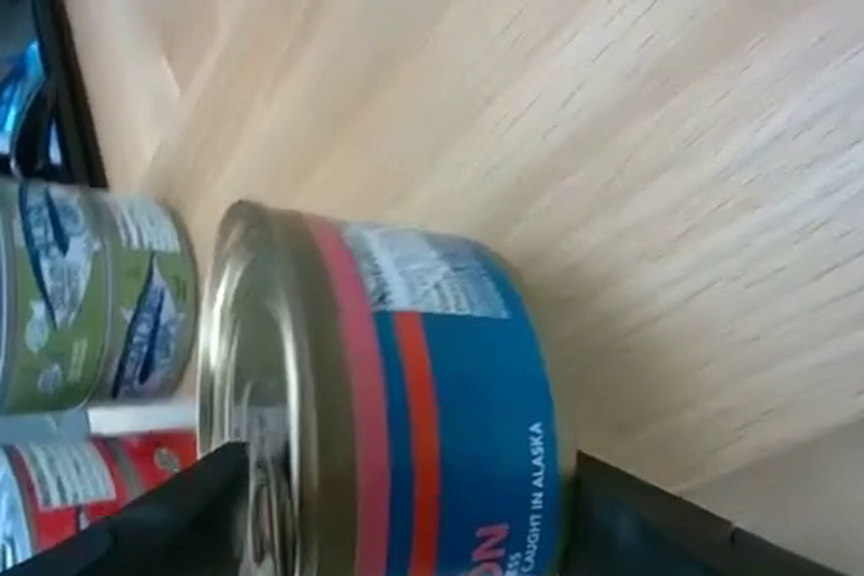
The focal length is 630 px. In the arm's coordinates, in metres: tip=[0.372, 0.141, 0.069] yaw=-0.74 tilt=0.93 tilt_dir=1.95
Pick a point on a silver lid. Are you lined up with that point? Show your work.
Silver lid: pixel (252, 422)
Where the gripper would land if it went straight down: (520, 450)
Error right in the image ≈ -0.015 m
Error up in the image ≈ 0.008 m
Image right, in the arm's axes = (cos(yaw), sin(yaw)) = (cos(-0.74), sin(-0.74)) = (0.738, -0.674)
Image up, in the arm's axes = (-sin(yaw), cos(yaw)) = (0.674, 0.738)
Move = error right · image right + error up · image up = -0.015 · (0.738, -0.674) + 0.008 · (0.674, 0.738) = (-0.006, 0.016) m
Goal = tip + move = (0.372, 0.141) + (-0.006, 0.016) = (0.366, 0.157) m
Distance to move = √((-0.006)² + 0.016²) = 0.017 m
Lined up (within 0.02 m)? 0.017 < 0.02, so yes
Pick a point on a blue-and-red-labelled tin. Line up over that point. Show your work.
Blue-and-red-labelled tin: pixel (396, 450)
Where the gripper would land if it went straight down: (520, 450)
Error right in the image ≈ 0.019 m (measured parallel to the ground, though from here the point appears left of the landing spot)
Error up in the image ≈ 0.006 m
Image right, in the arm's axes = (cos(yaw), sin(yaw)) = (cos(-0.74), sin(-0.74)) = (0.738, -0.674)
Image up, in the arm's axes = (-sin(yaw), cos(yaw)) = (0.674, 0.738)
Move = error right · image right + error up · image up = 0.019 · (0.738, -0.674) + 0.006 · (0.674, 0.738) = (0.018, -0.008) m
Goal = tip + move = (0.372, 0.141) + (0.018, -0.008) = (0.390, 0.133) m
Distance to move = √(0.018² + (-0.008)²) = 0.01970 m
Lined up to begin with (within 0.02 m)? 0.01970 < 0.02, so yes
